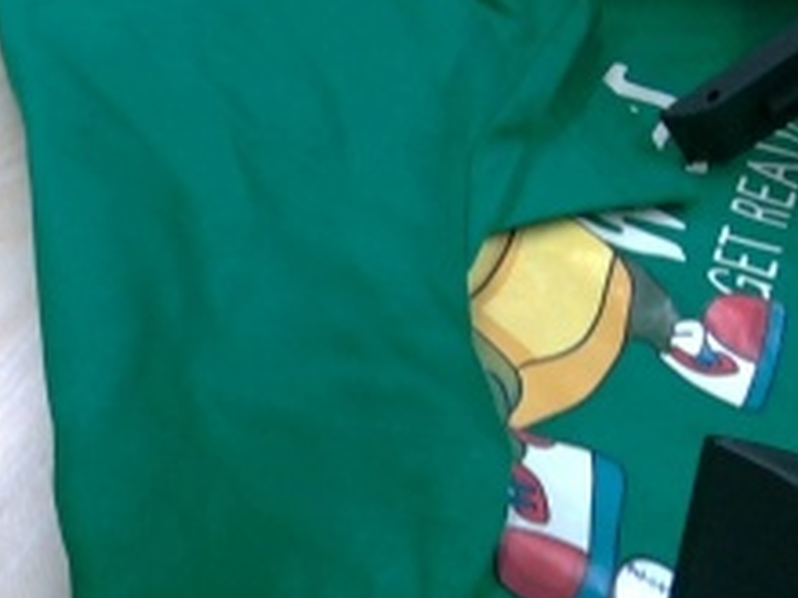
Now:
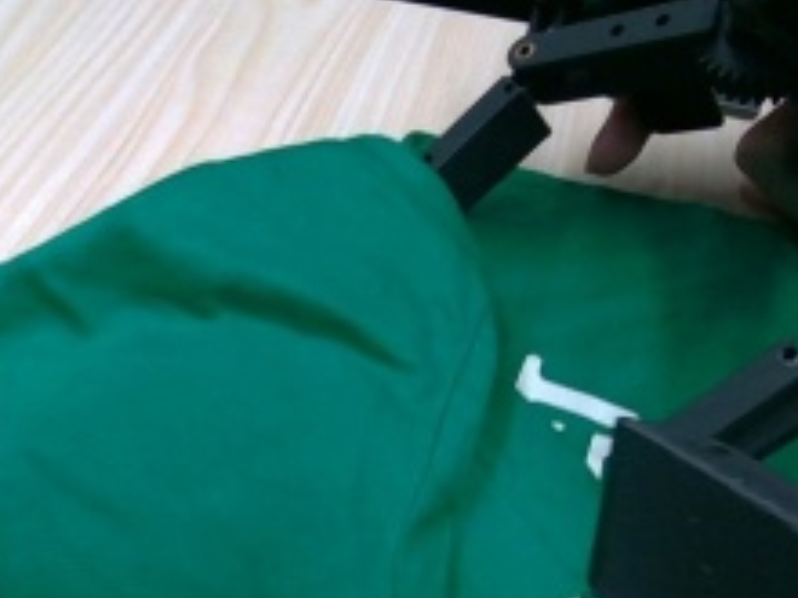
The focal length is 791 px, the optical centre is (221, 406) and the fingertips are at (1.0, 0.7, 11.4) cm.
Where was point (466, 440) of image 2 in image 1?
[548, 81]
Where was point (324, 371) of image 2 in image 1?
[439, 2]
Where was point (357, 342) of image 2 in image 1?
out of view
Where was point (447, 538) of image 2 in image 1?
[518, 153]
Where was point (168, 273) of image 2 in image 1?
out of view
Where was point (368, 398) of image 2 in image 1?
[471, 24]
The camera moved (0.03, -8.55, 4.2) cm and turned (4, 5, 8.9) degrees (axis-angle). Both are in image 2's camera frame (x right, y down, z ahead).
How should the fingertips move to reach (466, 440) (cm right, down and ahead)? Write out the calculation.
Match in image 1: (548, 81)
Lens distortion: small
With the camera's turn undone = (548, 81) rotated by (-4, -5, -8.9) degrees = (416, 113)
Parallax in y = 113 - 440 = -327 px
Pixels from centre = 113 - 406 = -293 px
Depth = (focal length · move down - pixels from centre · move ahead) / parallax = (791 · (-8.55) - (-293) · 4.2) / (-327) = (-6763.05 - (-1230.6)) / (-327) = -5532.45 / (-327) = 16.9 cm
Right of the camera = (x - centre x) · depth / focal length = (466 - 221) · 16.9 / 791 = 5.2 cm
Down from the camera = (y - centre y) · depth / focal length = (440 - 406) · 16.9 / 791 = 0.7 cm
Offset = (right, down, depth) - fingertips = (5.2, 0.7, 16.9) - (1.0, 0.7, 11.4) = (4.2, 0.0, 5.5) cm
Is that point where the fingertips would close? no
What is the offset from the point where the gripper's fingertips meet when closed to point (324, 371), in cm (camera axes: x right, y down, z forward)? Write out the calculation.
Match in image 1: (439, 2)
Lens distortion: small
With the camera's turn undone = (439, 2) rotated by (-4, -5, -8.9) degrees = (303, 53)
Parallax in y = 53 - 371 = -318 px
Pixels from centre = 53 - 406 = -353 px
Depth = (focal length · move down - pixels from centre · move ahead) / parallax = (791 · (-8.55) - (-353) · 4.2) / (-318) = (-6763.05 - (-1482.6)) / (-318) = -5280.45 / (-318) = 16.6 cm
Right of the camera = (x - centre x) · depth / focal length = (324 - 221) · 16.6 / 791 = 2.2 cm
Down from the camera = (y - centre y) · depth / focal length = (371 - 406) · 16.6 / 791 = -0.7 cm
Offset = (right, down, depth) - fingertips = (2.2, -0.7, 16.6) - (1.0, 0.7, 11.4) = (1.2, -1.4, 5.2) cm
Is that point where the fingertips would close? no
